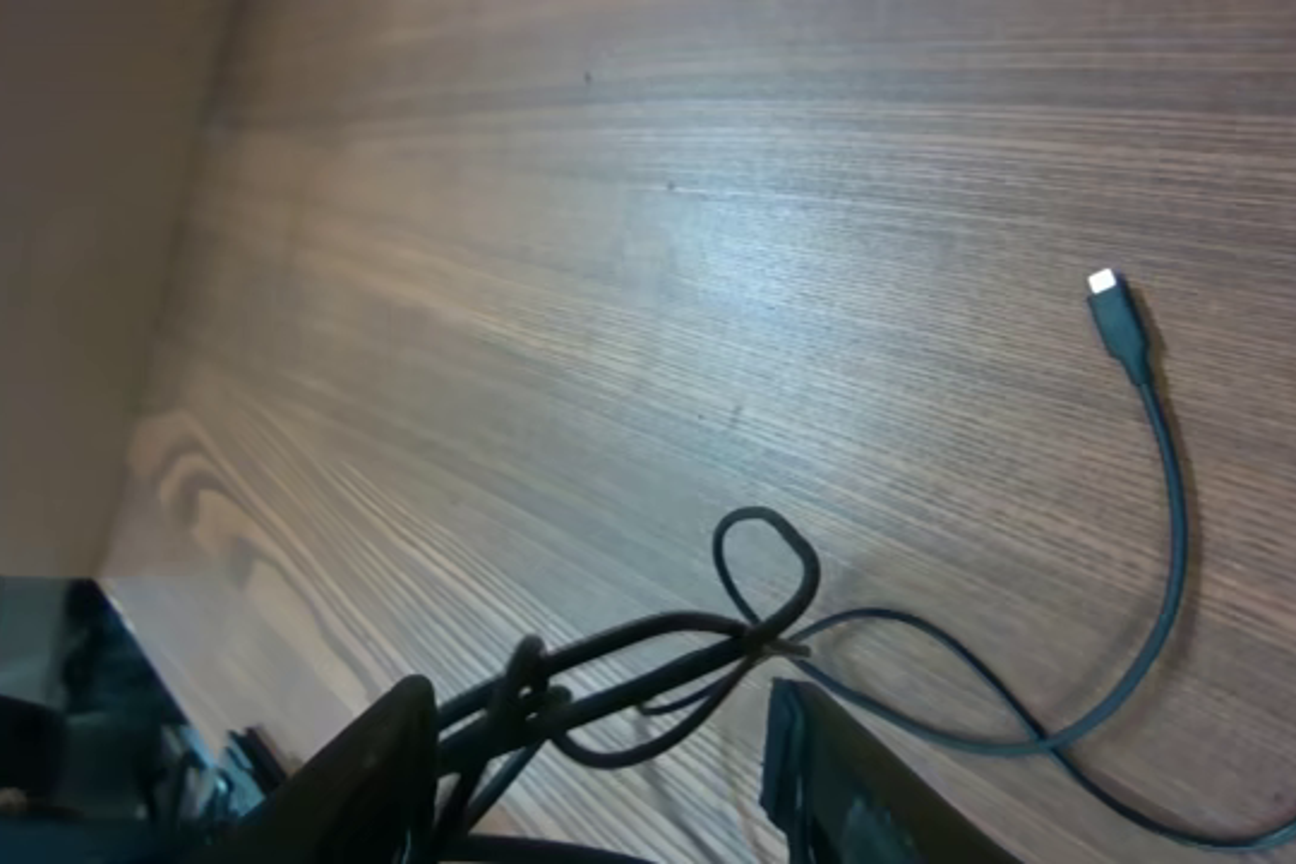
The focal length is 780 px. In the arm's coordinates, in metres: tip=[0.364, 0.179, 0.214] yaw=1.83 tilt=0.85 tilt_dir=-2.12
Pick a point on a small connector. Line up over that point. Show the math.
Small connector: at (1114, 313)
Where the gripper would land: (1012, 608)
Error right in the picture ≈ 0.039 m
Error up in the picture ≈ 0.098 m
Picture right, in the arm's axes = (cos(yaw), sin(yaw)) = (cos(1.83), sin(1.83)) = (-0.256, 0.967)
Picture up, in the arm's axes = (-sin(yaw), cos(yaw)) = (-0.967, -0.256)
Move = error right × picture right + error up × picture up = 0.039 × (-0.256, 0.967) + 0.098 × (-0.967, -0.256) = (-0.105, 0.013) m
Goal = tip + move = (0.364, 0.179) + (-0.105, 0.013) = (0.259, 0.192) m
Distance to move = √((-0.105)² + 0.013²) = 0.106 m
Lined up already (within 0.02 m)? 0.106 ≥ 0.02, so no
